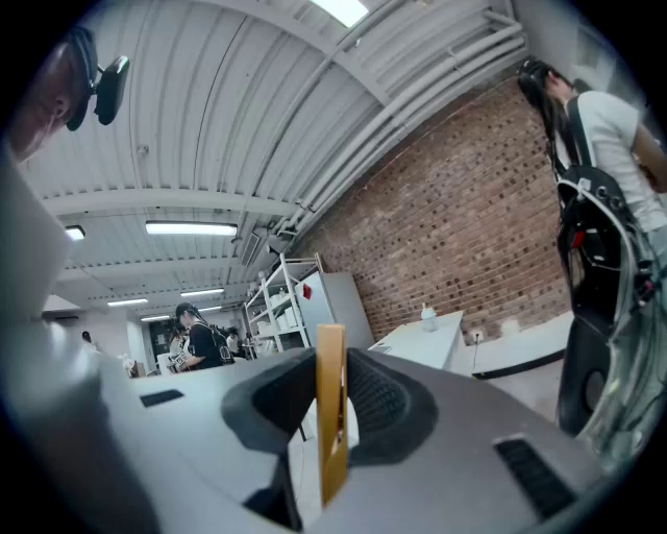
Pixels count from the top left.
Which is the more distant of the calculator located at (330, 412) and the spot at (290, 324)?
The spot at (290, 324)
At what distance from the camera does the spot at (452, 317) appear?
About 1.0 m
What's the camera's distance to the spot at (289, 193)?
About 2.3 m
